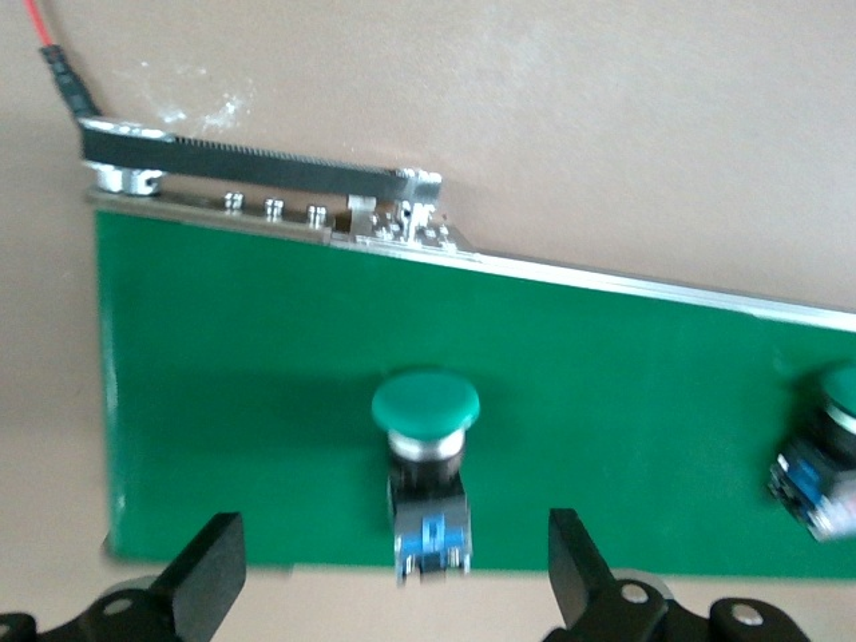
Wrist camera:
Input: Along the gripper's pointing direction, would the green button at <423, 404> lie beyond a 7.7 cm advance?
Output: no
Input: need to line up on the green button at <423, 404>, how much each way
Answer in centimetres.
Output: 0.7 cm to the right, 2.9 cm up
